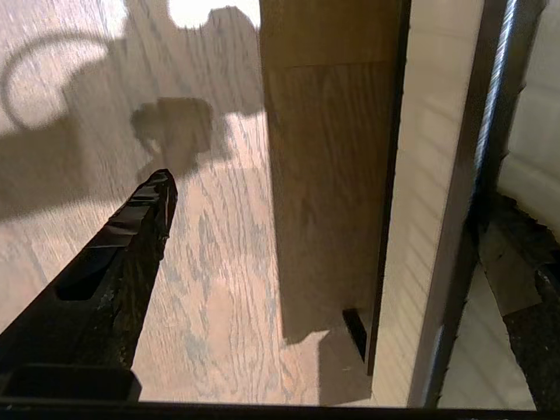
What's the range from the camera to the point at (x=485, y=152)? Measure in centimeters.
=> 17.5
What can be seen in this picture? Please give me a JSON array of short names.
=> ["black gripper fingers", "pale wood-grain surface", "brown wooden piece", "cream-coloured panel", "shiny dark strip", "small black piece", "shadows"]
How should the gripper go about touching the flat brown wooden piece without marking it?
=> Approach it slowly and press only lightly, so the hard black fingers don't scratch the wood.
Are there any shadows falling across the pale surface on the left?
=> Yes, several dark ones.
